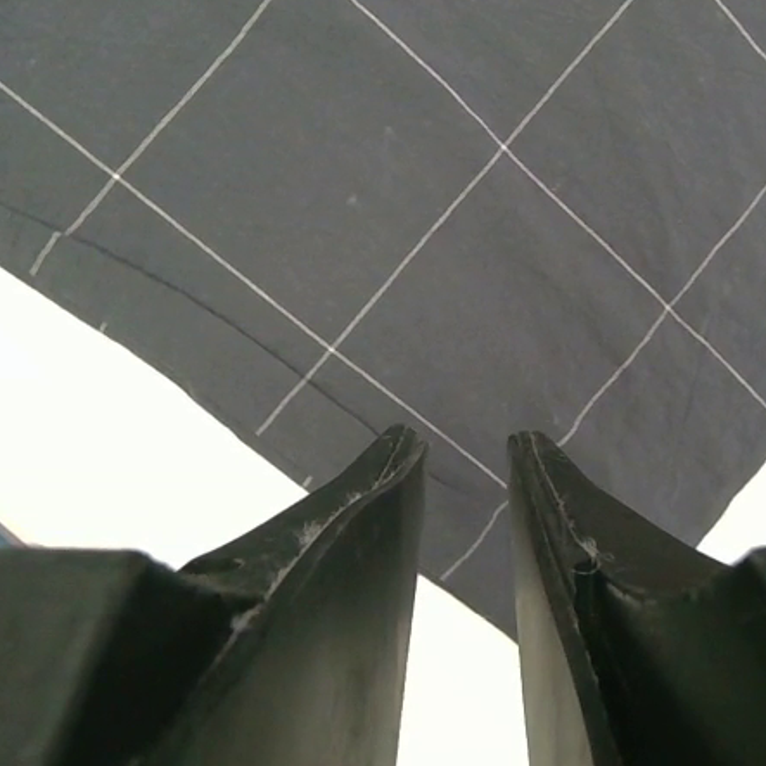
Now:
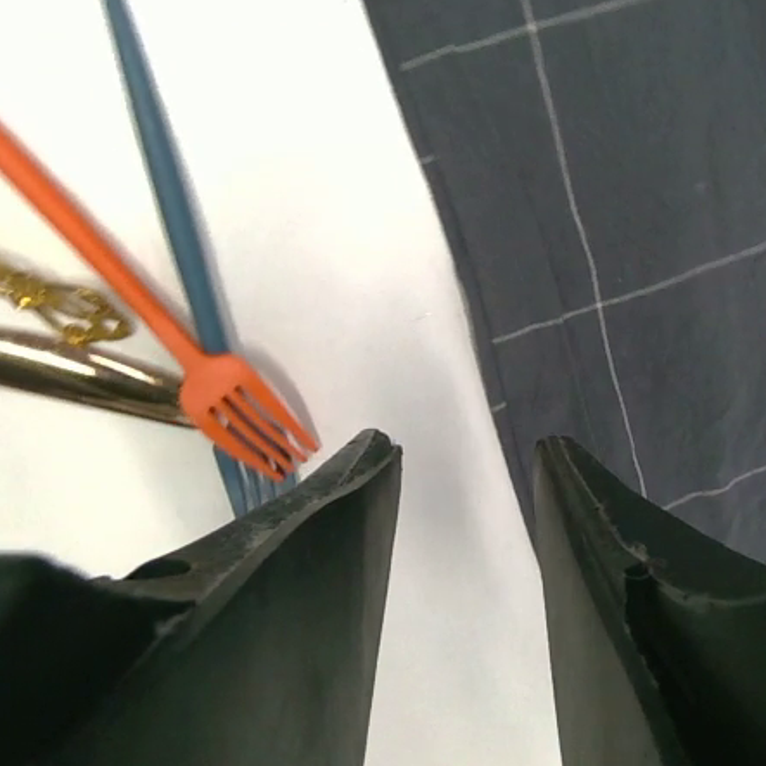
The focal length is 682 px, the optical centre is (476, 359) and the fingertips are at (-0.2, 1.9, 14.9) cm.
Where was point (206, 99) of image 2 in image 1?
out of view
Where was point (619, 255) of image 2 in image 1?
[317, 299]
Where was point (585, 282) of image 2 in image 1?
[303, 339]
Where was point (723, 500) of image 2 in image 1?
[581, 442]
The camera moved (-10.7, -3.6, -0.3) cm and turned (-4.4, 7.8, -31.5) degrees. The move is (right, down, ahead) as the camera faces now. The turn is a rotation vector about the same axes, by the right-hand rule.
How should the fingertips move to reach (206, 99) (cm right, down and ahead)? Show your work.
In image 1: out of view, so can't triangulate
Depth by eye ~ 18.7 cm
Right of the camera = (x - centre x) * depth / focal length = (206 - 476) * 18.7 / 682 = -7.4 cm
Down from the camera = (y - centre y) * depth / focal length = (99 - 359) * 18.7 / 682 = -7.1 cm
From the fingertips = (right, down, depth) - fingertips = (-7.4, -7.1, 18.7) - (-0.2, 1.9, 14.9) = (-7.2, -9.0, 3.8) cm
Between the fingers? no
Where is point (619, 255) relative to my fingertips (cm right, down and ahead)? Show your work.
In image 1: (317, 299)
Lens distortion: small
Without the rotation = (317, 299) rotated by (4.4, -7.8, 31.5) degrees = (290, 141)
Shift in x = 290 - 619 = -329 px
Pixels from centre = 290 - 476 = -186 px
Depth = (focal length * move right - pixels from centre * move ahead) / shift = (682 * (-10.7) - (-186) * (-0.3)) / (-329) = (-7297.4 - 55.8) / (-329) = -7353.2 / (-329) = 22.4 cm
Right of the camera = (x - centre x) * depth / focal length = (619 - 476) * 22.4 / 682 = 4.7 cm
Down from the camera = (y - centre y) * depth / focal length = (255 - 359) * 22.4 / 682 = -3.4 cm
From the fingertips = (right, down, depth) - fingertips = (4.7, -3.4, 22.4) - (-0.2, 1.9, 14.9) = (4.9, -5.3, 7.5) cm
Between the fingers? no
